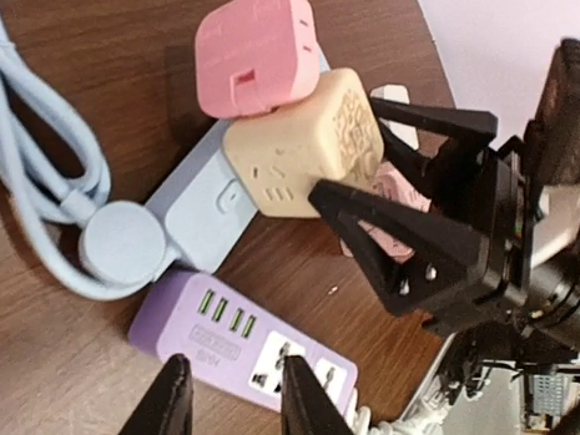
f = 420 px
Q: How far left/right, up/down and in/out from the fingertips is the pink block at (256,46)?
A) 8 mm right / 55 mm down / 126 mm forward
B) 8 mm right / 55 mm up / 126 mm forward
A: B) 8 mm right / 55 mm up / 126 mm forward
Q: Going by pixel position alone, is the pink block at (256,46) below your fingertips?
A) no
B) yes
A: A) no
